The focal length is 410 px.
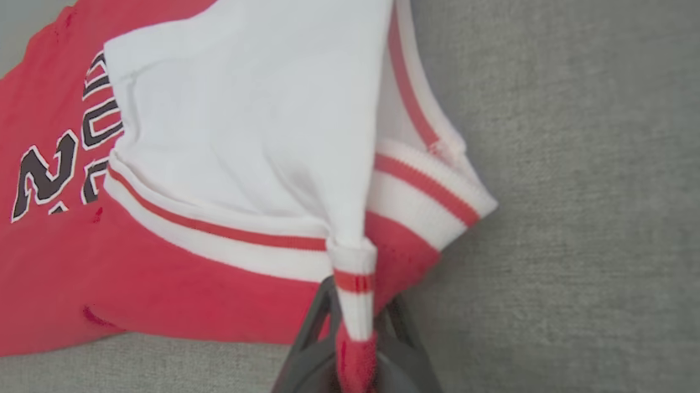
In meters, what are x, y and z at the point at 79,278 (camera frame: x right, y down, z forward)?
(-0.118, 0.036, 0.178)

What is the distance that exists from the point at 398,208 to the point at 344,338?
0.096 feet

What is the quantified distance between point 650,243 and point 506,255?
0.095ft

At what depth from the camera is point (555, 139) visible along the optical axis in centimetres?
10.0

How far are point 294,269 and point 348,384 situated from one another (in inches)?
1.70

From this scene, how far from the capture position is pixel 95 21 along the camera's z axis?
24.7 centimetres

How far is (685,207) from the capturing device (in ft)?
0.274

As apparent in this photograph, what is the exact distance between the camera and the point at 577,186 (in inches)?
3.75

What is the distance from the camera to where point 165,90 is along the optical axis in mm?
159

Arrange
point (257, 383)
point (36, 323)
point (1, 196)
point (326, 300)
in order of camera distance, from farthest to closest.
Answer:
point (1, 196), point (36, 323), point (257, 383), point (326, 300)

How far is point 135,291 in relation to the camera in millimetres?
152

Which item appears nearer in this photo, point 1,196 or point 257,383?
point 257,383

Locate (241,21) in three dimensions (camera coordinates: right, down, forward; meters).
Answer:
(-0.037, -0.060, 0.143)

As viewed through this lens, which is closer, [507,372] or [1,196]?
[507,372]

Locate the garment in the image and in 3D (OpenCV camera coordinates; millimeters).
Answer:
[251, 123], at (-28, -21, 121)

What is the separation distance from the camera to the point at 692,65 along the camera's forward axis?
89 mm

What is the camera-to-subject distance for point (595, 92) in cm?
9.8

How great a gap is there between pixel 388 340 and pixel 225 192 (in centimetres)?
7.4
